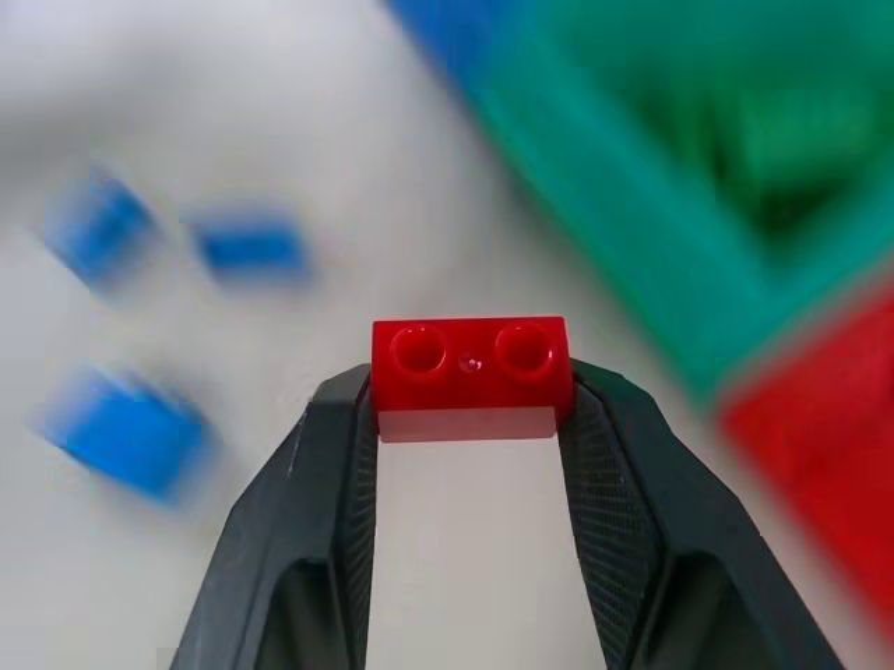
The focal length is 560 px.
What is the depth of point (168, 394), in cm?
16.4
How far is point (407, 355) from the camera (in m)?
0.088
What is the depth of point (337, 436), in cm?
7.1
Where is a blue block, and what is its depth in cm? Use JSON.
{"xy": [137, 436], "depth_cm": 13.6}
